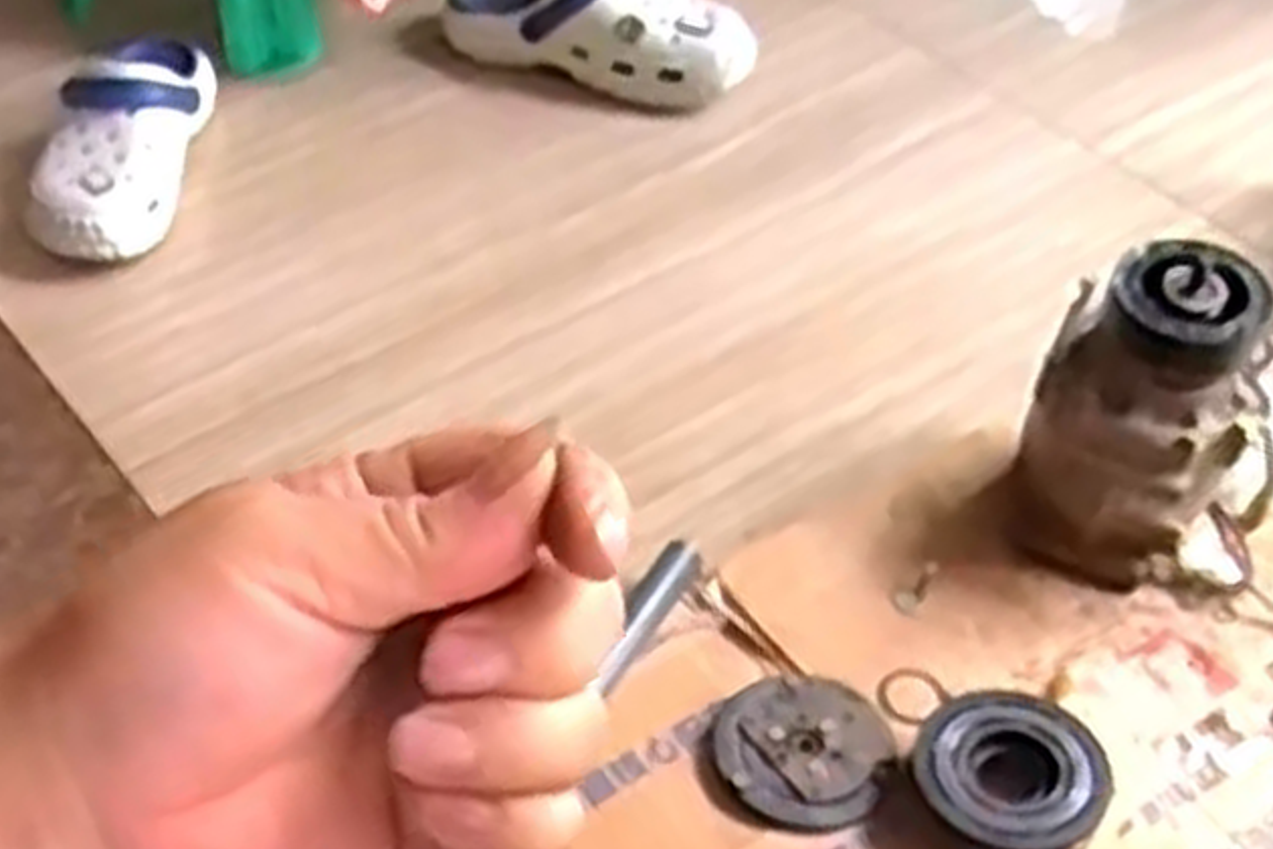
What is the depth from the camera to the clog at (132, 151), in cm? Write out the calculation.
Edges: (158, 38), (79, 263)
True size parallel to the image plane ≈ 19.7 cm
Size in the image = sqrt((158 - 79)^2 + (263 - 38)^2) = 238 px
Focal length ≈ 1630 px
Distance from the camera = focal length * true size / size in the image = 1630 * 19.7 / 238 = 134.9 cm
